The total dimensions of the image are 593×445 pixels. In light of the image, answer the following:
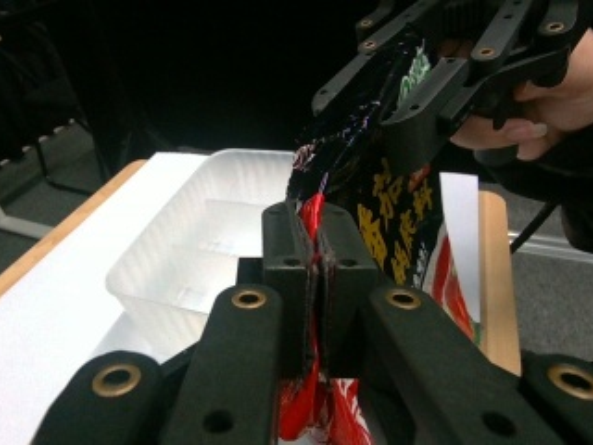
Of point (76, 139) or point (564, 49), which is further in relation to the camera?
point (76, 139)

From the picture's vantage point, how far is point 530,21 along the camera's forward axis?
6.76 inches

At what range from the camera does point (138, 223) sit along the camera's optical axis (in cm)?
53.3

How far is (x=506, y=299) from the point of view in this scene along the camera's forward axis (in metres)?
0.39

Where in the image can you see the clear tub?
(188, 251)

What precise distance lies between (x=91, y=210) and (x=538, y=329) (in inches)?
47.40

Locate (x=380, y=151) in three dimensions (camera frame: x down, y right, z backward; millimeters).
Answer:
(-25, 30, -146)

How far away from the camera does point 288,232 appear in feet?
0.30

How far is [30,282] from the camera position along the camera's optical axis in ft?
1.50

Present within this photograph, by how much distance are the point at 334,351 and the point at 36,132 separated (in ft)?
9.13

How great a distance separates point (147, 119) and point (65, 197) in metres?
0.68

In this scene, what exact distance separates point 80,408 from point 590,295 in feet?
5.00

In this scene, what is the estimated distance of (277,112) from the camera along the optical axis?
3.522ft

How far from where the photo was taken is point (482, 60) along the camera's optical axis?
0.15m

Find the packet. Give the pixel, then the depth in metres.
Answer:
(401, 230), 0.172 metres

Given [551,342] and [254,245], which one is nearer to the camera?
[254,245]

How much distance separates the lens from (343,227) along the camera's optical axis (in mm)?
96

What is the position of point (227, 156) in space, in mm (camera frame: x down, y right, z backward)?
(-78, -83, -472)

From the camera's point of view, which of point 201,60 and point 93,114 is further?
point 93,114
